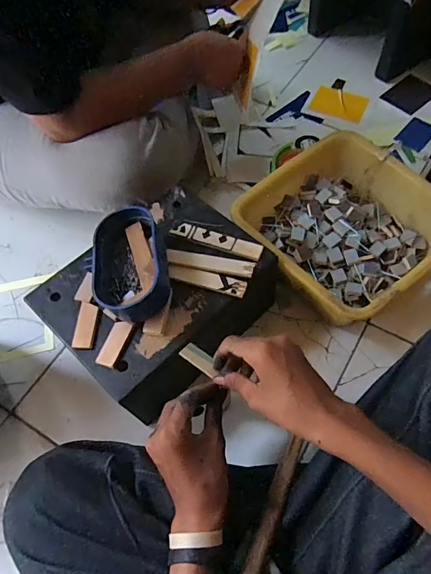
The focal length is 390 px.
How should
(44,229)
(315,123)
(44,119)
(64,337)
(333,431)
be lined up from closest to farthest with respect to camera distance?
(333,431)
(64,337)
(44,119)
(44,229)
(315,123)

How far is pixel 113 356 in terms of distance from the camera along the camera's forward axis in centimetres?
46.9

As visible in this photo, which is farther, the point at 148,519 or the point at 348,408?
the point at 148,519

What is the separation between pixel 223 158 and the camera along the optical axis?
0.82 m

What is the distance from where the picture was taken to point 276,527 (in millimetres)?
392

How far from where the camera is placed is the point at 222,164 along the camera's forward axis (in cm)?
81.2

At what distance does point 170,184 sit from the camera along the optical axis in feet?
2.00

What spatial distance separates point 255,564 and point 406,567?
142mm

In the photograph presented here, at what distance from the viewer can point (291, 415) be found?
356 millimetres

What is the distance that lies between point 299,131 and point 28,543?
2.724 feet

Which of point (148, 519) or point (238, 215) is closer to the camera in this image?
point (148, 519)

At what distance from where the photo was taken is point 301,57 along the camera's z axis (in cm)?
97.2

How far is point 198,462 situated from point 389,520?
0.20m

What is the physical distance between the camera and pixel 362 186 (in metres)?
0.67

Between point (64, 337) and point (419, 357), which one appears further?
point (64, 337)

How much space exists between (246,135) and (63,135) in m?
0.39

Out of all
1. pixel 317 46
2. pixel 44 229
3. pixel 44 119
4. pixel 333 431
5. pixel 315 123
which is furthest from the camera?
pixel 317 46

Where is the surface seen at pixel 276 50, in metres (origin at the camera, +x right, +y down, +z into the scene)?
(0.152, -0.569, 0.984)

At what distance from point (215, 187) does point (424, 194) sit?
37.7 cm

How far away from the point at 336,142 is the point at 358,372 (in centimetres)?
37.9

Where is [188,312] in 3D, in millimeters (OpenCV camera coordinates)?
(-33, 34, 499)

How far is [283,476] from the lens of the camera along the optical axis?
0.43 meters

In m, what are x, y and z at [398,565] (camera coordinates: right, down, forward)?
(0.172, 0.262, 0.335)
